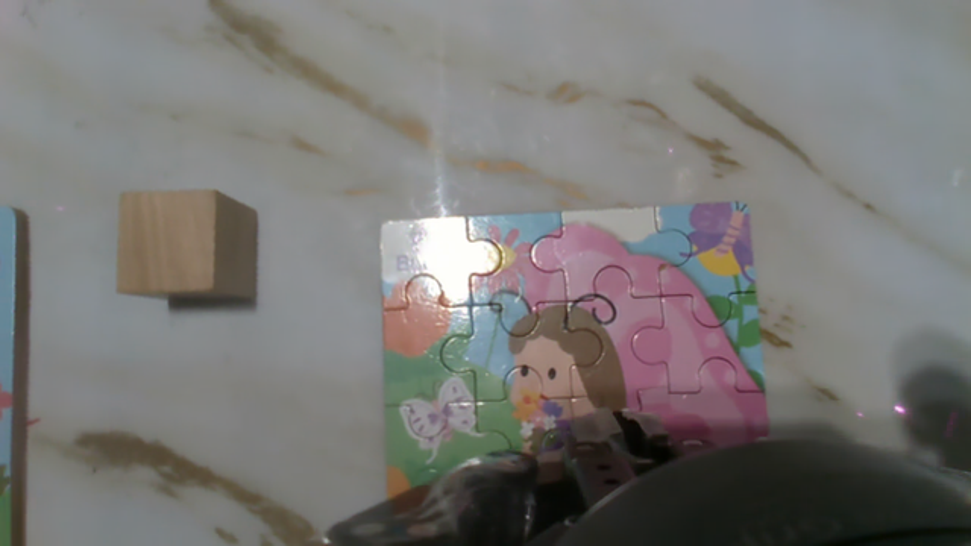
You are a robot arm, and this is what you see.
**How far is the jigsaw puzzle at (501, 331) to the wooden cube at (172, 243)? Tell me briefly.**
4.0 inches or so.

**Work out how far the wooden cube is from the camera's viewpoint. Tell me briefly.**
Around 7.9 inches.

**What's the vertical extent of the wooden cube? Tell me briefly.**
It's 1.1 inches tall.

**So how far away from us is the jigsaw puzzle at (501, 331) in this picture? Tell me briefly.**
Roughly 8.7 inches from the viewpoint.

